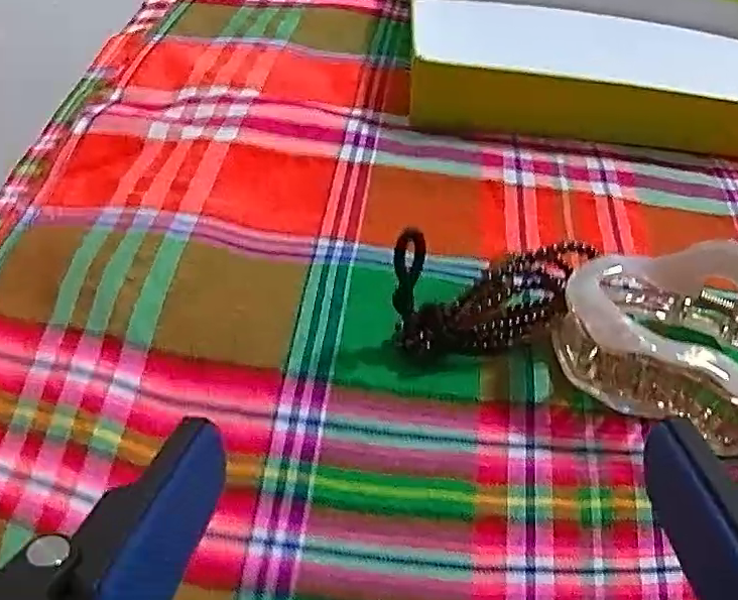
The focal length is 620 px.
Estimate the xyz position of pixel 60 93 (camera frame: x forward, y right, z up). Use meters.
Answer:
(0.863, -0.497, 0.316)

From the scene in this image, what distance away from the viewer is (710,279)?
0.16 m

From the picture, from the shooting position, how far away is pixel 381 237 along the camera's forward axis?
213 millimetres

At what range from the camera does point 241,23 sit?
1.024 ft

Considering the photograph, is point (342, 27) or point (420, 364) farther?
point (342, 27)

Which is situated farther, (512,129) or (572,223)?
(512,129)

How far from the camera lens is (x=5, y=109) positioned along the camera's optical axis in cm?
78.4

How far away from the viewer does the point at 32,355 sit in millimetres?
179

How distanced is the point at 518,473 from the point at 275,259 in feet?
0.34

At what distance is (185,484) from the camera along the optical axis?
9.9cm

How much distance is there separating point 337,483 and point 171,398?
0.05m

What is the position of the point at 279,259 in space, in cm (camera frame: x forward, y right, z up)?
(20.6, -3.0, 1.3)

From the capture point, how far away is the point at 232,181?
0.745ft

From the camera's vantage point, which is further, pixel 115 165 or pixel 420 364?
pixel 115 165

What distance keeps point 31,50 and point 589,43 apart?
814mm

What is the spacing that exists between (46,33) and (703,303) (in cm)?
94.1

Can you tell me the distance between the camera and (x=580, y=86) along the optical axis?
0.760 feet

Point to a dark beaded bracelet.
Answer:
(491, 304)
